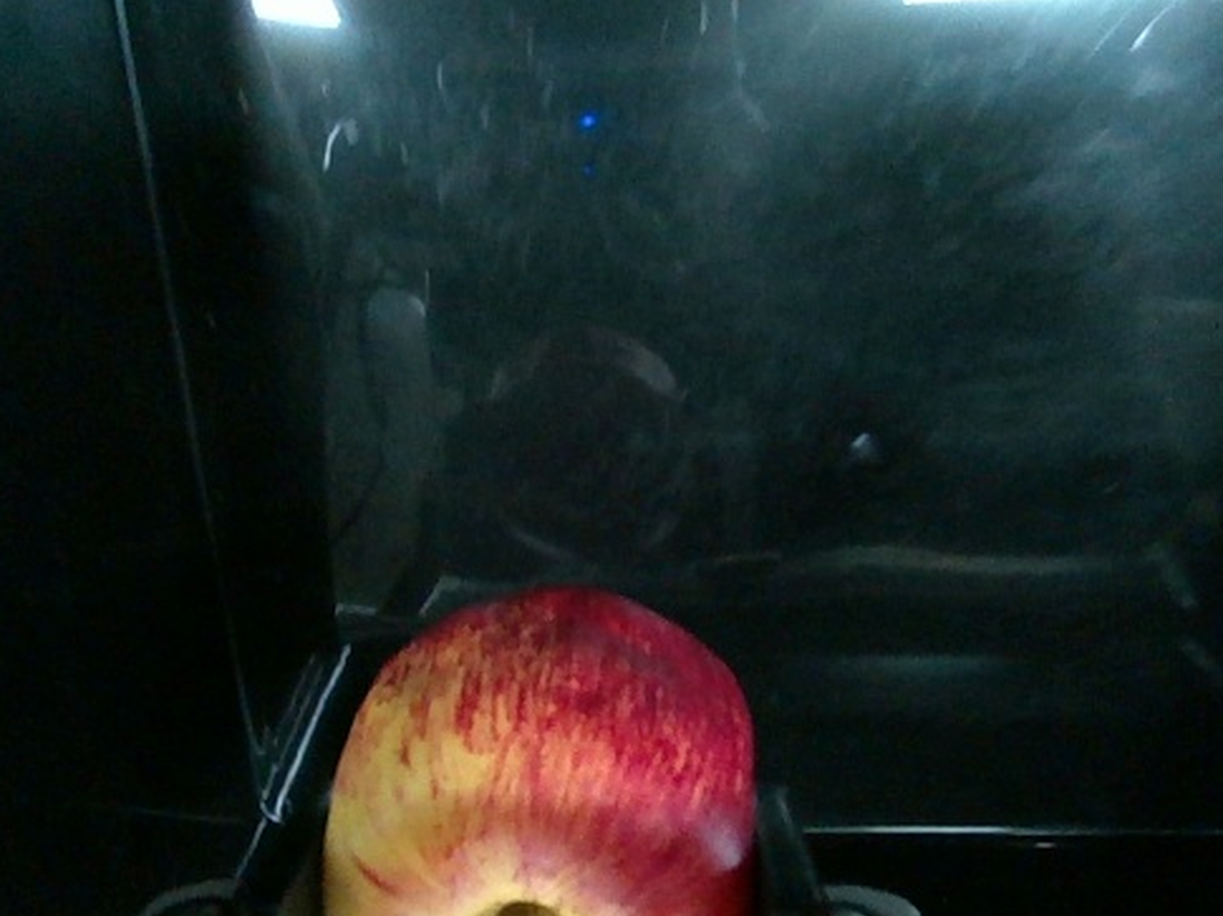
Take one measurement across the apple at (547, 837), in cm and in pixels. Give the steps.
Physical size ≈ 5.8 cm
Endpoints: (326, 837), (752, 837)
Size in the image = 752 − 326 = 426 px
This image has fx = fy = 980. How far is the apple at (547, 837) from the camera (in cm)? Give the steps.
Distance from the camera = focal length × physical size / size in the image = 980 × 5.8 / 426 = 13.3 cm
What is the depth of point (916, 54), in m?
0.19
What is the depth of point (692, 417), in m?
0.22
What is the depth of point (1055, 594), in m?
0.23
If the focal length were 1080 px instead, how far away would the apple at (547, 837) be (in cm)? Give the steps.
Distance from the camera = focal length × physical size / size in the image = 1080 × 5.8 / 426 = 14.7 cm
